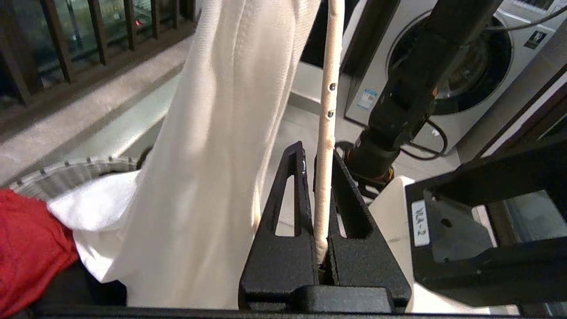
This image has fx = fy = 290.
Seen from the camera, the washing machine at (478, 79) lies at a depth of 4.8 feet.
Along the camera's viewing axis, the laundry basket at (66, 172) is 1.9 feet out.
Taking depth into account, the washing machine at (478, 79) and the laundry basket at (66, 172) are 5.7 feet apart.
